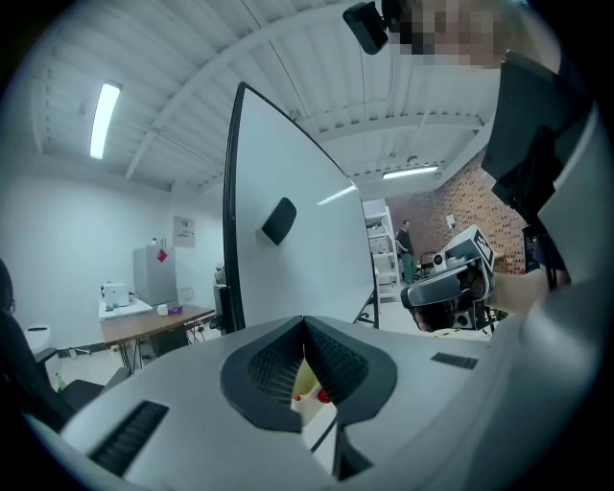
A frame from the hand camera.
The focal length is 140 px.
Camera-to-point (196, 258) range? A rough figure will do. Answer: 2.6 meters
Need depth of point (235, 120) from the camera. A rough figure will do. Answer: 0.3 meters
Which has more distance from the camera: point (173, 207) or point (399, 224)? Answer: point (399, 224)
